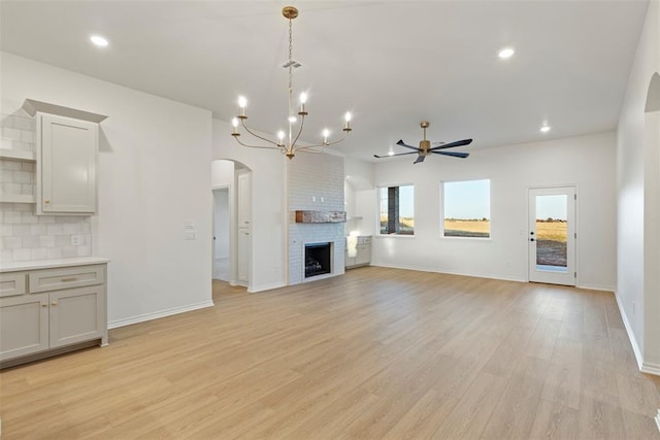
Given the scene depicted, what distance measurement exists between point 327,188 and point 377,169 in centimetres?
250

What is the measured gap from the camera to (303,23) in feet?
8.96

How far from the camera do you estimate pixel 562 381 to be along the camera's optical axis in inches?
105

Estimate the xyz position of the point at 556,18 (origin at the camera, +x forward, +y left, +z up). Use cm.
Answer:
(265, -189, 169)

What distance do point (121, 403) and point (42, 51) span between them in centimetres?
349

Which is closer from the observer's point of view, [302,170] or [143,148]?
[143,148]

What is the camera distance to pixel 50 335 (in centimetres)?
305

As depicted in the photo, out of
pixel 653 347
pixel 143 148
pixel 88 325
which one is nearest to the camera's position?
pixel 653 347

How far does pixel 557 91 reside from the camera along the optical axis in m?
4.15

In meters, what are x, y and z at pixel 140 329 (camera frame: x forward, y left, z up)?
(3.92, 2.34, -1.35)

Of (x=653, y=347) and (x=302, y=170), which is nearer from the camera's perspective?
(x=653, y=347)

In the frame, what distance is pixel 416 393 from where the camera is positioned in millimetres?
2486

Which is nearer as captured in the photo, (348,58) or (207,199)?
(348,58)

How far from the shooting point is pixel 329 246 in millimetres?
7727

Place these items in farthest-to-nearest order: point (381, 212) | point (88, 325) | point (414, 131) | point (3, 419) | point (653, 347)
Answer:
point (381, 212) → point (414, 131) → point (88, 325) → point (653, 347) → point (3, 419)

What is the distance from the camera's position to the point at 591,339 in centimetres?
359

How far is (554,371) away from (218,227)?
8.04m

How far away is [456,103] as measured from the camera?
4.58 meters

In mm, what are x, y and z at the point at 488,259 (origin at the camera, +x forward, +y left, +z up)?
(7375, -3678, -910)

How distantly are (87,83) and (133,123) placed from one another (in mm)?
606

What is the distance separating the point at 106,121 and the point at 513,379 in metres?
5.18

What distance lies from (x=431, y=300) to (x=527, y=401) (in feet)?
9.69

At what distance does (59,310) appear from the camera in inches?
123
